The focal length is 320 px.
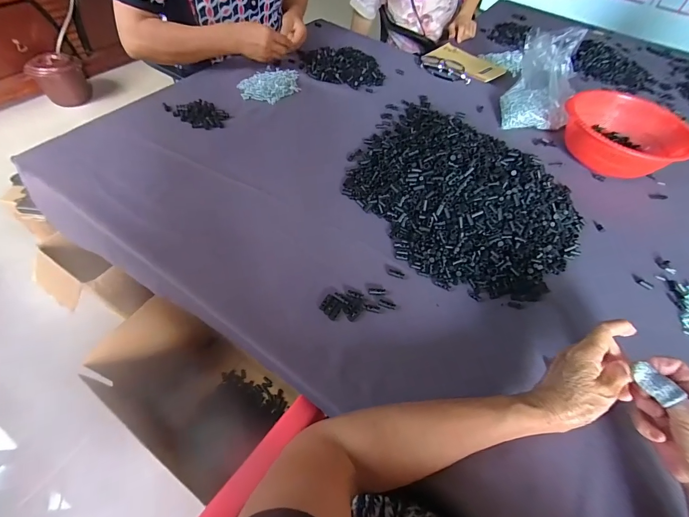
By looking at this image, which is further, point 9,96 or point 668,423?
point 9,96

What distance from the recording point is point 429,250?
50.2 cm

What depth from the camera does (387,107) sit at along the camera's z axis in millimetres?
763

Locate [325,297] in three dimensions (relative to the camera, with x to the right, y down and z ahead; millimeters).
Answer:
(-27, 56, 451)

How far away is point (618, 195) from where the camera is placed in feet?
2.27

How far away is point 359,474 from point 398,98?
77.9cm

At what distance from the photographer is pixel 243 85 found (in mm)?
760

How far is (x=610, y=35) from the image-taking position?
4.037ft

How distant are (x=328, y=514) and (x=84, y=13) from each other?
7.634ft

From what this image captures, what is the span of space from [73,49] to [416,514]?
2.34 meters

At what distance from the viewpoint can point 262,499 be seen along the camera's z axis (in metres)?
0.24

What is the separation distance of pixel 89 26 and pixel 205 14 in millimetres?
1434

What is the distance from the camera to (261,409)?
0.84m

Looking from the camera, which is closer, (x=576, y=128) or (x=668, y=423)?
(x=668, y=423)

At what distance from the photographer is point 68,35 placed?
158.4cm

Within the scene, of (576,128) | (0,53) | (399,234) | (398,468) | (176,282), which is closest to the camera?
(398,468)

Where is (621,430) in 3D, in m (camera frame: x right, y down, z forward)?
(0.338, 0.210, 0.391)

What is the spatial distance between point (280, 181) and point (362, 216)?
0.17 m

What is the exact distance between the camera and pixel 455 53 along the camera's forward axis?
0.95 metres

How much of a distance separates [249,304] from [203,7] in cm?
73.7

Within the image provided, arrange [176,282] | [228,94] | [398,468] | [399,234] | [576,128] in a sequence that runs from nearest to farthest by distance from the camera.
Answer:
[398,468] < [176,282] < [399,234] < [576,128] < [228,94]

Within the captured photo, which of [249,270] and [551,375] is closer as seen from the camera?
[551,375]

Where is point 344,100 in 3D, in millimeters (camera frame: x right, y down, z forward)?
(-1, -376, 762)
